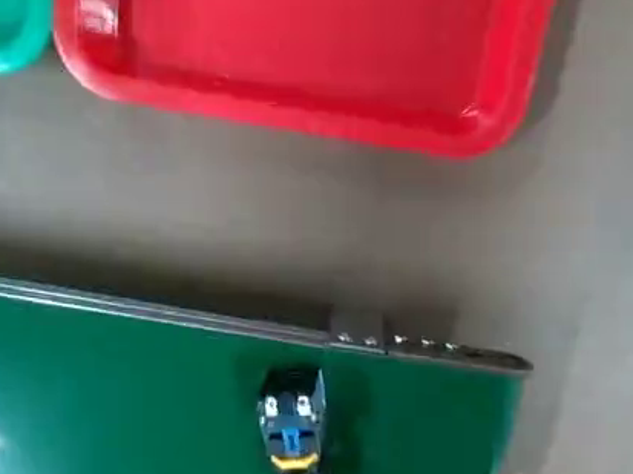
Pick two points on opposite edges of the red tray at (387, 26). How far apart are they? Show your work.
Physical span ≈ 26.4 cm
Edges: (55, 32), (543, 32)
Span in the image = 543 - 55 = 488 px
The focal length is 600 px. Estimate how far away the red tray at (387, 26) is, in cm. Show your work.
Depth = focal length · physical span / span in the image = 600 · 26.4 / 488 = 32.5 cm
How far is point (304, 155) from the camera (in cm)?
36.6
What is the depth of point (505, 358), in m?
0.340
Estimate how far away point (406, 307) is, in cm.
39.0
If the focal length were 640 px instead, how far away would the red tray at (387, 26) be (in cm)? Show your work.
Depth = focal length · physical span / span in the image = 640 · 26.4 / 488 = 34.6 cm
